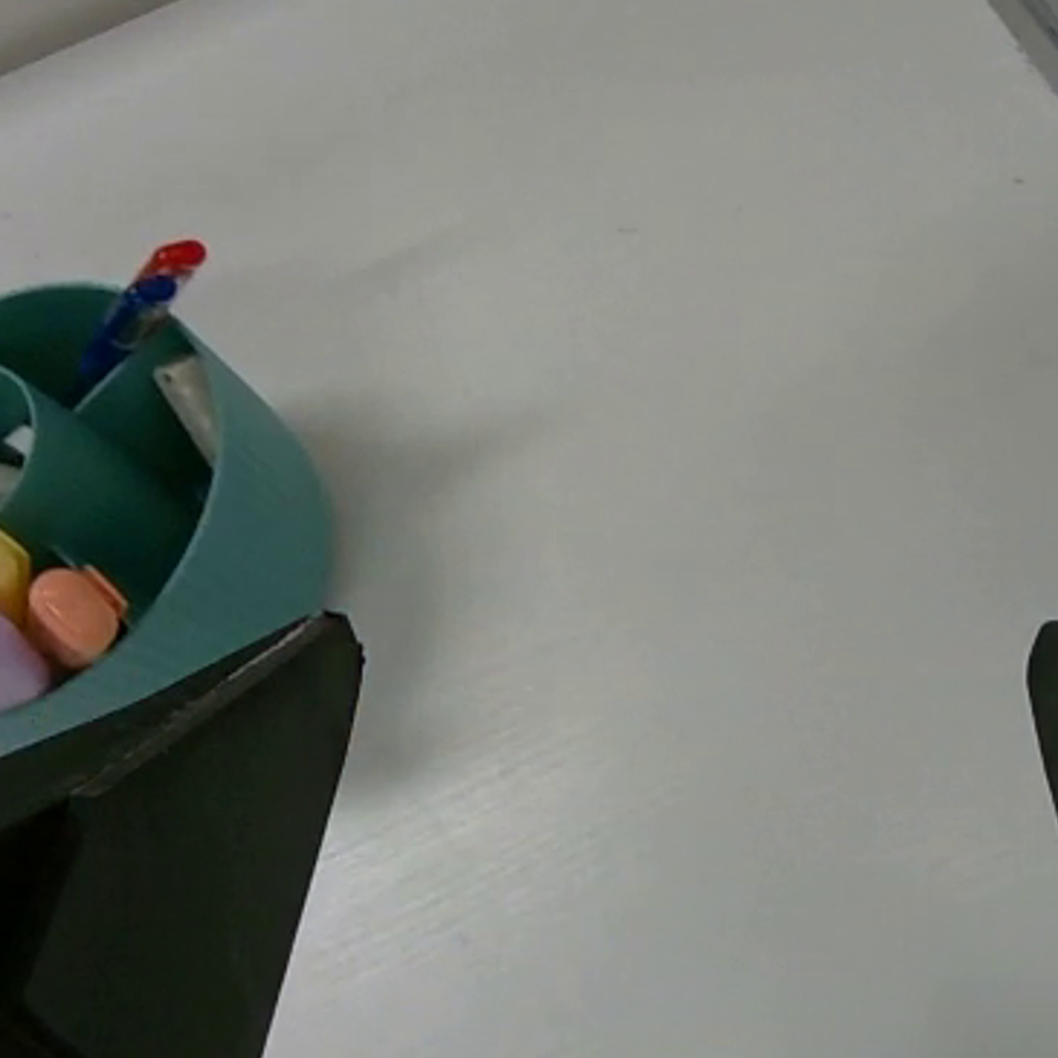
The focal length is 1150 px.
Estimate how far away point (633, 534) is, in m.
0.404
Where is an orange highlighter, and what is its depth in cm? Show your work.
Pixel: (73, 607)
Edge pixels: (36, 577), (108, 649)
Size in the image = sqrt((108 - 36)^2 + (649 - 577)^2) = 102 px
Real size: about 2.5 cm
Depth = focal length * real size / size in the image = 1150 * 2.5 / 102 = 28.2 cm
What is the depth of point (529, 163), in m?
0.480
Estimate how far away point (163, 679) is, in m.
0.327
